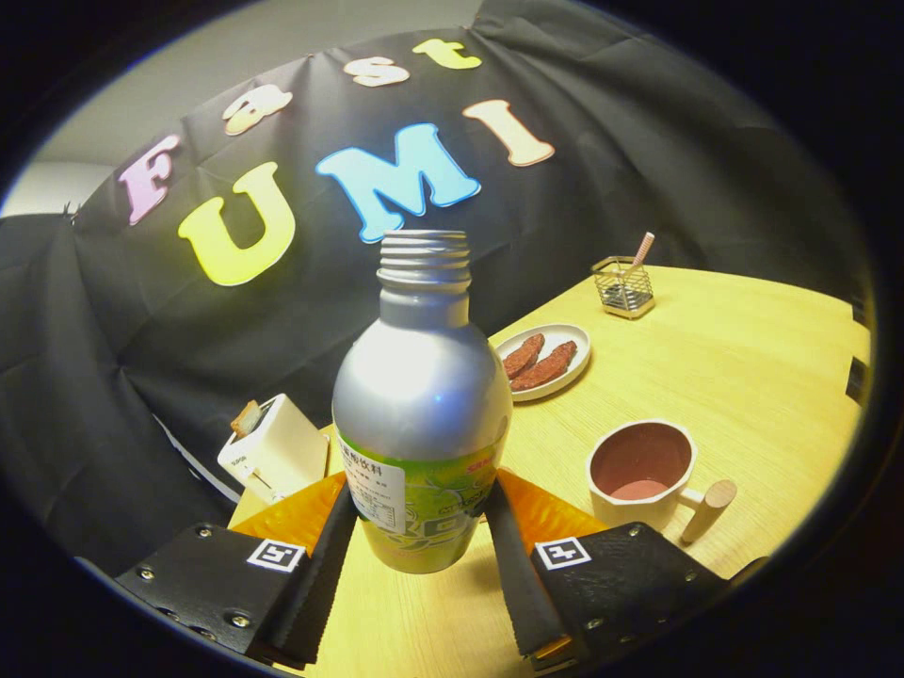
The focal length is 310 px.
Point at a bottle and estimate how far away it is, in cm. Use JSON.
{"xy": [420, 415], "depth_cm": 8.2}
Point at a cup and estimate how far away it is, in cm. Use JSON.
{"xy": [642, 474], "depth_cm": 18.7}
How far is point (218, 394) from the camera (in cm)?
66.8
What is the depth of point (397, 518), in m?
0.102
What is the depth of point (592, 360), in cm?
42.4
